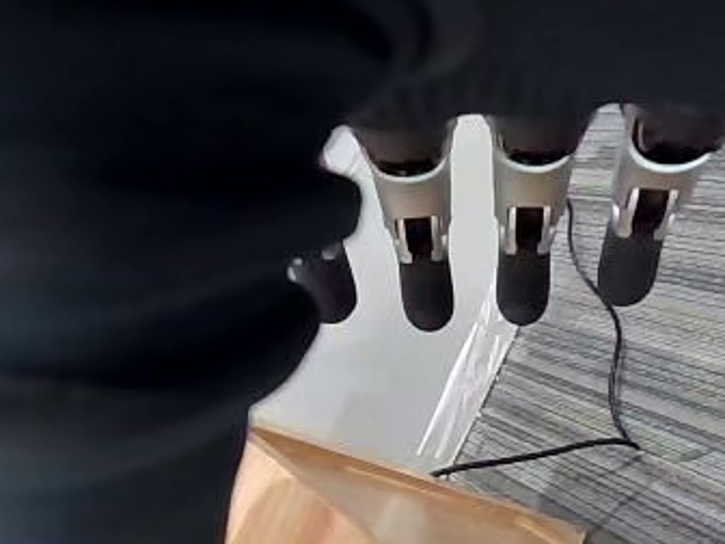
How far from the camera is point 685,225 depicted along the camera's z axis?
71.9 centimetres

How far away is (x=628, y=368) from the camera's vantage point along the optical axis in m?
0.676

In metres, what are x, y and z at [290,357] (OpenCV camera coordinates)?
(-0.007, 0.008, 0.067)

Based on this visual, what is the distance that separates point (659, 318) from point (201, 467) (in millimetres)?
699

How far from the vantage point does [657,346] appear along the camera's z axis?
2.184ft

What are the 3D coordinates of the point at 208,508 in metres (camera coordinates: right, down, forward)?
(-0.016, 0.024, 0.068)

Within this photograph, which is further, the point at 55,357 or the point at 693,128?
the point at 693,128

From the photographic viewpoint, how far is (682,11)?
67 millimetres

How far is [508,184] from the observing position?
15.1 cm

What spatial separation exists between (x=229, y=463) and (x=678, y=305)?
69.3 cm

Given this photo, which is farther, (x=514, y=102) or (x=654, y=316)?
(x=654, y=316)

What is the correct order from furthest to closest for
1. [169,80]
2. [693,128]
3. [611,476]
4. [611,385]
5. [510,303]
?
[611,385]
[611,476]
[510,303]
[693,128]
[169,80]

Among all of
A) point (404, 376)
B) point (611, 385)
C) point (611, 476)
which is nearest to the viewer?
point (611, 476)

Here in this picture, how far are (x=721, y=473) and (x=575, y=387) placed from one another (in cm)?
18.7

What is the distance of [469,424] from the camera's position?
789 millimetres

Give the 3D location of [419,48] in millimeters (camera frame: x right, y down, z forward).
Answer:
(5, -20, 65)

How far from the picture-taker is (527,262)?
0.562 ft

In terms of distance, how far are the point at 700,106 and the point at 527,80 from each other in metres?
0.022

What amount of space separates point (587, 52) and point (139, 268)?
0.049m

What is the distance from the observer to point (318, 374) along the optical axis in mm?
767

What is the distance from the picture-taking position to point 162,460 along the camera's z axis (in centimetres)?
6.1

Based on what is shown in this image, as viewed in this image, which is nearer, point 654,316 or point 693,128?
point 693,128
